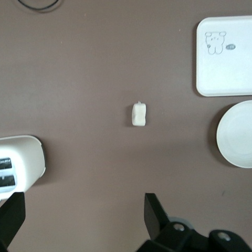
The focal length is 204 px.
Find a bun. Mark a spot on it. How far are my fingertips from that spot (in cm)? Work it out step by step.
Where the fingertips would meet: pixel (84, 205), depth ≈ 16.4 cm
Bun: pixel (139, 114), depth ≈ 56.9 cm
Forward = object depth − fingertip depth = 56.9 − 16.4 = 40.5 cm
Right of the fingertips ≈ 13.0 cm
Down from the fingertips ≈ -10.2 cm
Straight-line distance = √(forward² + right² + down²) = √(40.5² + 13.0² + (-10.2)²) = 43.7 cm
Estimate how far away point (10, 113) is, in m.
0.612
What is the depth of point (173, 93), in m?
0.602
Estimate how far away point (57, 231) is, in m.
0.647
